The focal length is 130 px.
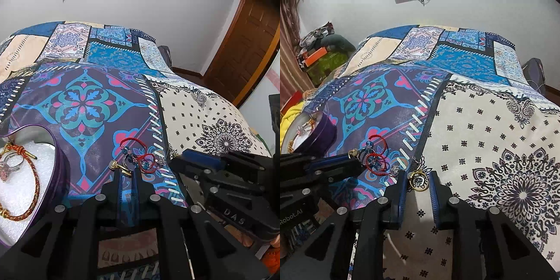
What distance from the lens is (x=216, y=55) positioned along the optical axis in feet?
4.781

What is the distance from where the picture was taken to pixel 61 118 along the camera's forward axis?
12.6 centimetres

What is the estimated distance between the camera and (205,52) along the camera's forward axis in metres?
1.487

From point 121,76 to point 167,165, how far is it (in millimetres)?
154

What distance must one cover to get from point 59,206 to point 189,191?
0.435 feet

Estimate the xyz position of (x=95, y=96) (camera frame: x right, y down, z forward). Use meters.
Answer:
(-0.054, -0.054, 0.150)

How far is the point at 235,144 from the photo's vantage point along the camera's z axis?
0.180m

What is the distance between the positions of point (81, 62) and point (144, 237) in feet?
1.002

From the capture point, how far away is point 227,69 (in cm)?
136.8

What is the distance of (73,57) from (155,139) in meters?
0.377

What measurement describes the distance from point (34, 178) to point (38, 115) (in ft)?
0.272

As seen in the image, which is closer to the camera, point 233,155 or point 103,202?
point 103,202

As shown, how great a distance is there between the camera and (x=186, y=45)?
4.430 ft

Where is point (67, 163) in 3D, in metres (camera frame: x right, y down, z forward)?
(-0.069, 0.023, 0.112)

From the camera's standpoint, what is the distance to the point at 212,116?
228 millimetres

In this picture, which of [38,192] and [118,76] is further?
[118,76]

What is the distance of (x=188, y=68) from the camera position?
1.726 metres

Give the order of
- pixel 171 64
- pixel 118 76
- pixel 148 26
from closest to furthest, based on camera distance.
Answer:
pixel 118 76, pixel 148 26, pixel 171 64

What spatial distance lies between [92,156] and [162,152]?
0.086m

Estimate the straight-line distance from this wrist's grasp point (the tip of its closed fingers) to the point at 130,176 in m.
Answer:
0.004

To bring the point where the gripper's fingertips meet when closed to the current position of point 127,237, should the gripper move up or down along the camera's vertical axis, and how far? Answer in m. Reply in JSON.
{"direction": "down", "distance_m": 0.052}

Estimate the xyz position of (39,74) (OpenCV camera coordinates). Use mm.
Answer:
(-159, -107, 147)

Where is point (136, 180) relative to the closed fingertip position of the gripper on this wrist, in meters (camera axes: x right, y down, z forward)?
(0.009, -0.002, -0.029)

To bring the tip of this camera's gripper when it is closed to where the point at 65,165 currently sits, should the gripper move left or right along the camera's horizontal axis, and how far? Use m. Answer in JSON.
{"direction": "left", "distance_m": 0.058}

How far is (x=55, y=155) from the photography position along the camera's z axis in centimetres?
8.1

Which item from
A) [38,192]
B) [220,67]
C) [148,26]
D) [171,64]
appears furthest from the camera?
[220,67]

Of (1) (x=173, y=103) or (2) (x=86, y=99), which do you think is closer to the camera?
(2) (x=86, y=99)
